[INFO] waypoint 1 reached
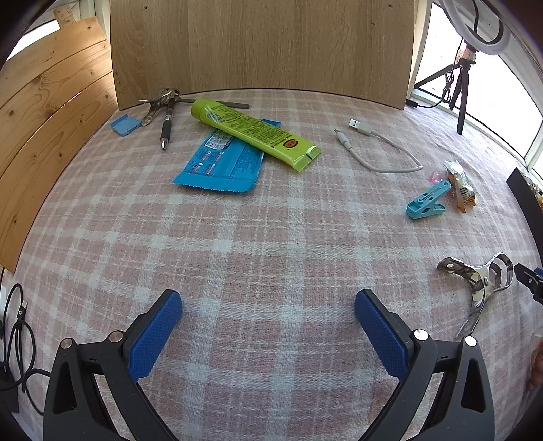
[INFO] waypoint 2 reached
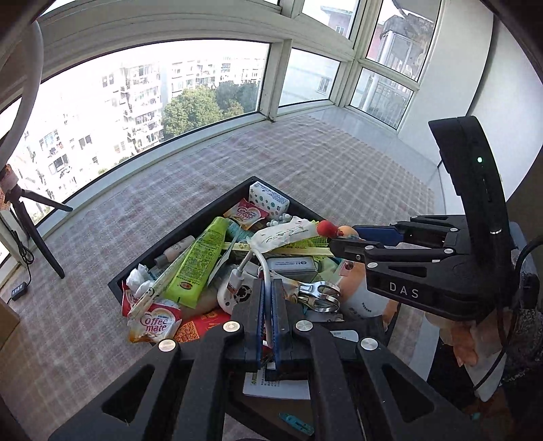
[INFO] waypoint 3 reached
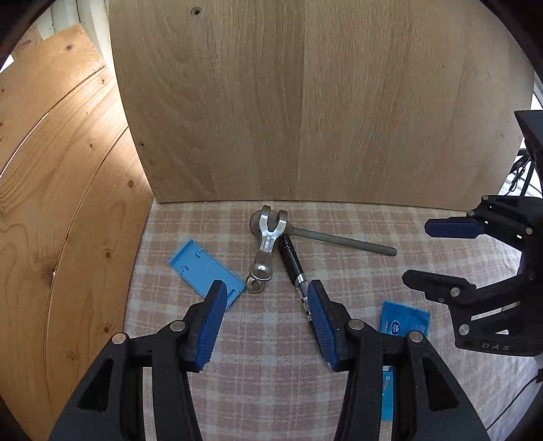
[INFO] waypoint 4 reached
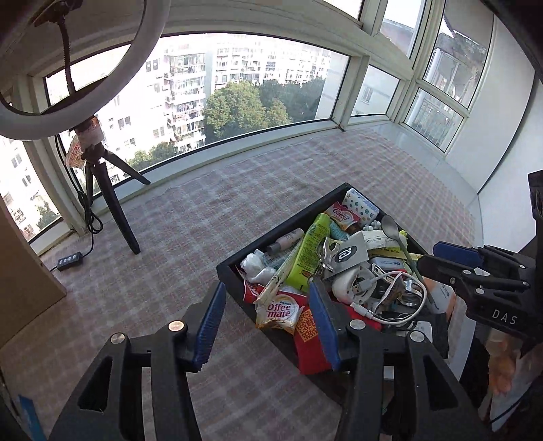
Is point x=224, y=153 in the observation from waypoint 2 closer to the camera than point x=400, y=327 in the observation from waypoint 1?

No

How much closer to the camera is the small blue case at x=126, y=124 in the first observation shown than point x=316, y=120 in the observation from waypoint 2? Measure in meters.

0.576 m

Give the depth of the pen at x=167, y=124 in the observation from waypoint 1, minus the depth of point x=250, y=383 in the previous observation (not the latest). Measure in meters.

0.068 m

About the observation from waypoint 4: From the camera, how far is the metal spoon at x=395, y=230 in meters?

0.285 m

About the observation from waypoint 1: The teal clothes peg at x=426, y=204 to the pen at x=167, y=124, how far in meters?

0.277 m

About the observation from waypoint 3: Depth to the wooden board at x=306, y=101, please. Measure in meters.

0.124 m

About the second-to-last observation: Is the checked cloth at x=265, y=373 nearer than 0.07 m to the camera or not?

No

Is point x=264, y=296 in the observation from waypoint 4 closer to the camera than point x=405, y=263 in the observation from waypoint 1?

No

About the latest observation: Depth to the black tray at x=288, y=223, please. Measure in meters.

0.321 m

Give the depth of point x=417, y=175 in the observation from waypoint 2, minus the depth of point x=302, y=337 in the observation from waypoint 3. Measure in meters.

0.538 m

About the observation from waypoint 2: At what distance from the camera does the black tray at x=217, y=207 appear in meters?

0.336 m

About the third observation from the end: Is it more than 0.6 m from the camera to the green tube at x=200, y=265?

No

